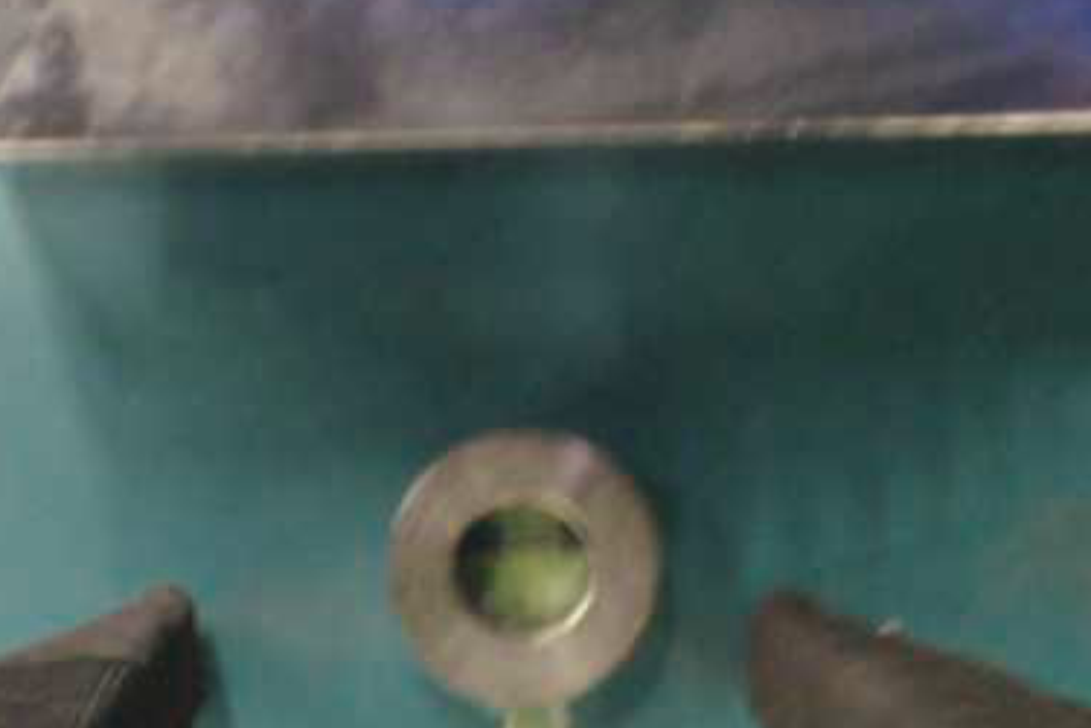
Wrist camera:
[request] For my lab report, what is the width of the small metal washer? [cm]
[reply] approx. 2.3 centimetres
